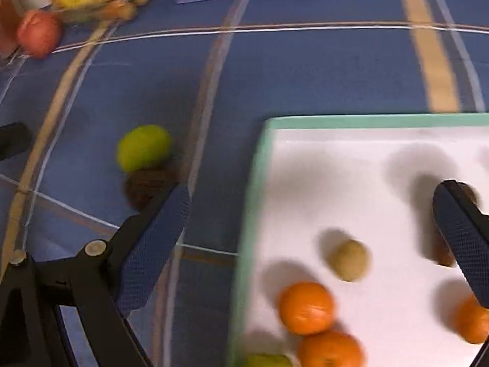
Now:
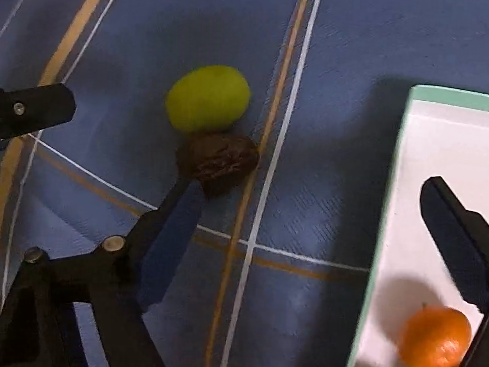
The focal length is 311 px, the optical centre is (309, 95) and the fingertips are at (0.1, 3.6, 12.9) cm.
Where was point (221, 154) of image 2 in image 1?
[153, 185]
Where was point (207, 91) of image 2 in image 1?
[141, 142]
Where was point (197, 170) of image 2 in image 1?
[137, 198]
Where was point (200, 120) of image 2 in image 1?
[139, 163]
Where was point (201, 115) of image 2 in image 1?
[138, 159]
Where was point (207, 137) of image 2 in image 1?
[143, 174]
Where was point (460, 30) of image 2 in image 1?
[332, 66]
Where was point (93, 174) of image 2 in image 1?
[73, 208]
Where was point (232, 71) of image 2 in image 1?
[158, 127]
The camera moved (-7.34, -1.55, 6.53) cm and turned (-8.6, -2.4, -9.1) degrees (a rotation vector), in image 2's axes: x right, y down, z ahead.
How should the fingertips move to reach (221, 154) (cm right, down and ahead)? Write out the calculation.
In image 1: (153, 185)
Lens distortion: too large to triangulate
Depth by eye ≈ 15.0 cm
Right of the camera ≈ -4.4 cm
Down from the camera ≈ 3.0 cm
From the fingertips = (right, down, depth) − fingertips = (-4.4, 3.0, 15.0) − (0.1, 3.6, 12.9) = (-4.5, -0.6, 2.1) cm
Is that point where the fingertips would close? no
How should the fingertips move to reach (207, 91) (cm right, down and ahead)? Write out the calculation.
In image 1: (141, 142)
Lens distortion: too large to triangulate
Depth by eye ≈ 16.1 cm
Right of the camera ≈ -5.5 cm
Down from the camera ≈ -0.2 cm
From the fingertips = (right, down, depth) − fingertips = (-5.5, -0.2, 16.1) − (0.1, 3.6, 12.9) = (-5.6, -3.8, 3.2) cm
Is that point where the fingertips would close? no
